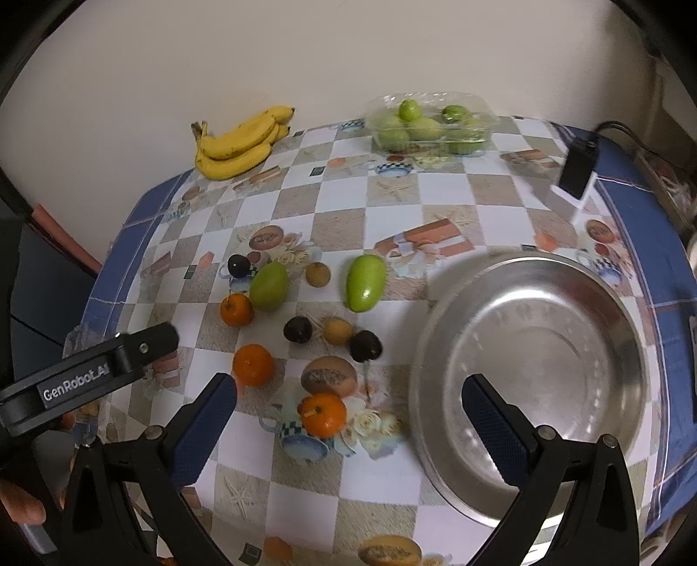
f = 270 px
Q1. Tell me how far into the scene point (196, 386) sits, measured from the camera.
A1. Around 10.2 inches.

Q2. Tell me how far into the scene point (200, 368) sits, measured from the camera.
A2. Around 10.5 inches.

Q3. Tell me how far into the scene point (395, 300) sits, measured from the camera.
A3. Around 9.7 inches.

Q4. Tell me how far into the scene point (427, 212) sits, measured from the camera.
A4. Around 11.1 inches.

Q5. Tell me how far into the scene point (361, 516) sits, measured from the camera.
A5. Around 6.5 inches.

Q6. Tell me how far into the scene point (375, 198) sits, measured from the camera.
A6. Around 12.2 inches.

